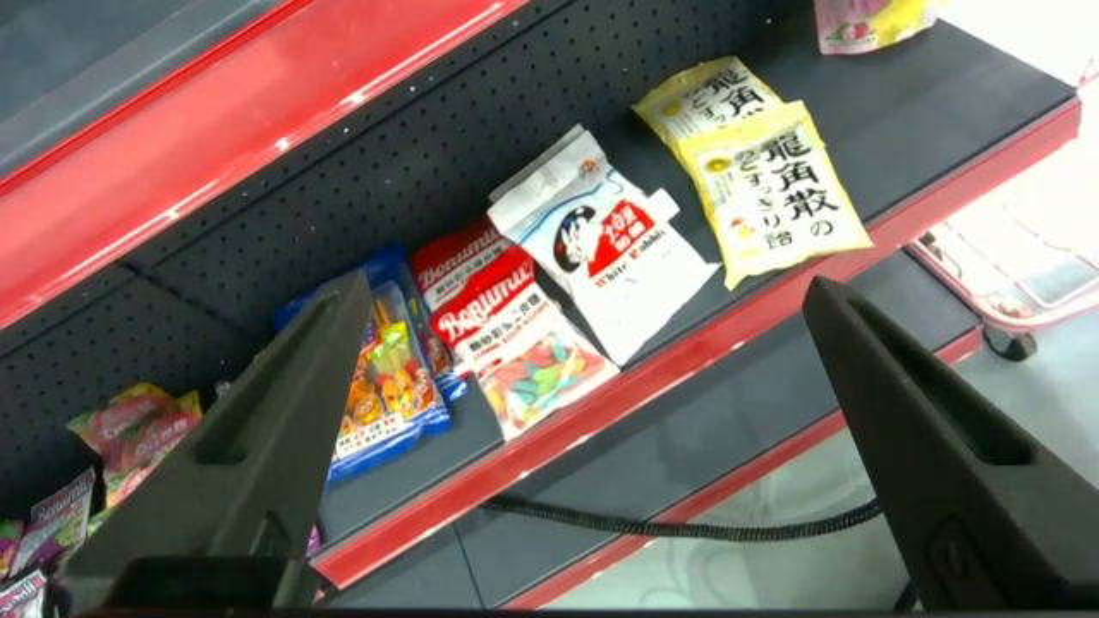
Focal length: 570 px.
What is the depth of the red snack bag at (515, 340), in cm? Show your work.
Actual size: about 16.4 cm
Endpoints: (470, 277), (562, 405)
Size in pixels = sqrt((562 - 470)^2 + (405 - 277)^2) = 158 px
Distance from the camera = focal length * actual size / size in pixels = 570 * 16.4 / 158 = 59.2 cm
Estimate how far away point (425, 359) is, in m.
0.59
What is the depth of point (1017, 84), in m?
0.56
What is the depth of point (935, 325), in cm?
85.2
